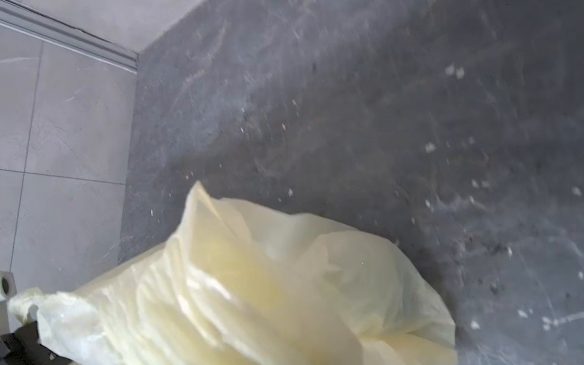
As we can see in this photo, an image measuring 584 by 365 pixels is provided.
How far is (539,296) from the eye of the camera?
8.00 inches

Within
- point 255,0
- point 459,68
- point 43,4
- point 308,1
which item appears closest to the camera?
point 459,68

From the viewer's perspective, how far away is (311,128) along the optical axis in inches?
12.83

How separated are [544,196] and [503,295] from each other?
0.060 meters

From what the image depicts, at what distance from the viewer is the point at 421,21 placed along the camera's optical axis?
264 millimetres

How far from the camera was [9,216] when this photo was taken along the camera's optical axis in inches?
22.25

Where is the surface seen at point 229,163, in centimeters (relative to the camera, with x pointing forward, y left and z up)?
(41.2, 8.5, 2.3)

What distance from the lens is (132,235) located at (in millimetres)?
598

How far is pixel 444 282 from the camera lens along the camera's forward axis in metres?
0.235

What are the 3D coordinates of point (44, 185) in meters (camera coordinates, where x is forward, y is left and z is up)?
(0.610, 0.520, -0.005)

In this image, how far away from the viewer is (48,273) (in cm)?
61.4

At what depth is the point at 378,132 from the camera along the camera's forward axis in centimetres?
27.8

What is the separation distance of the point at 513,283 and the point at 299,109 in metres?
0.221

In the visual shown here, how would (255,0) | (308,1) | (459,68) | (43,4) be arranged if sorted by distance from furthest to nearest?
(43,4), (255,0), (308,1), (459,68)

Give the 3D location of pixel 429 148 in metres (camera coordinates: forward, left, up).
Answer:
(0.250, -0.100, 0.024)

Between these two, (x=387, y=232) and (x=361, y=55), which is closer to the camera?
(x=387, y=232)

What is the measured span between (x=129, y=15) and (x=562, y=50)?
65.4 cm

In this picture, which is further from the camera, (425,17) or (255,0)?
(255,0)

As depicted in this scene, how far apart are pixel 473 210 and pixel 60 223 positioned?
2.426ft

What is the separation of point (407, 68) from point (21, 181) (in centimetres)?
71.4

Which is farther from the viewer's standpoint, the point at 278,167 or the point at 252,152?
the point at 252,152

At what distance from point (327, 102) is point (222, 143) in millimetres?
173

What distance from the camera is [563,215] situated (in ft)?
0.656
